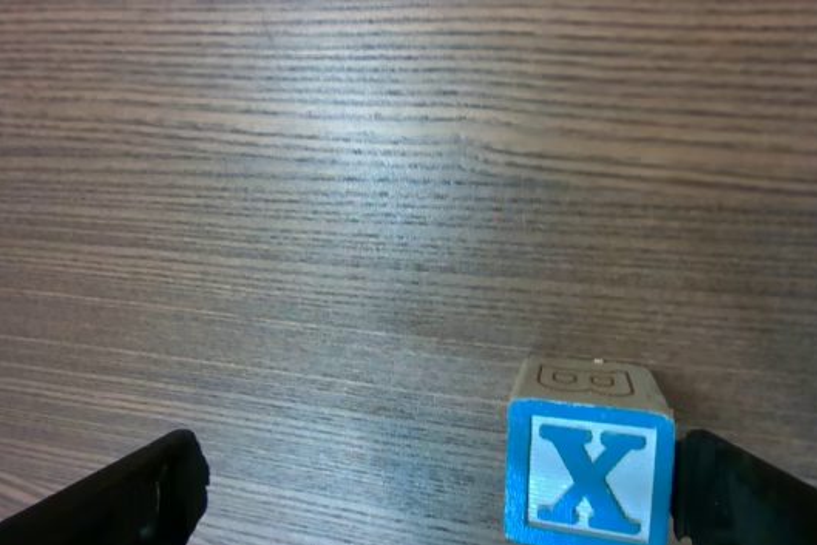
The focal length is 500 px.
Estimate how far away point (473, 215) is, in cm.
12.3
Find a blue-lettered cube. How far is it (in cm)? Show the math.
Location: (592, 429)
Edges: (508, 451), (672, 463)
Span in pixels = sqrt((672 - 508)^2 + (463 - 451)^2) = 164 px
Actual span: about 2.9 cm
Depth = focal length * actual span / span in pixels = 500 * 2.9 / 164 = 8.8 cm
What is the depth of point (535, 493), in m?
0.09
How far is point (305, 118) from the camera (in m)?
0.13
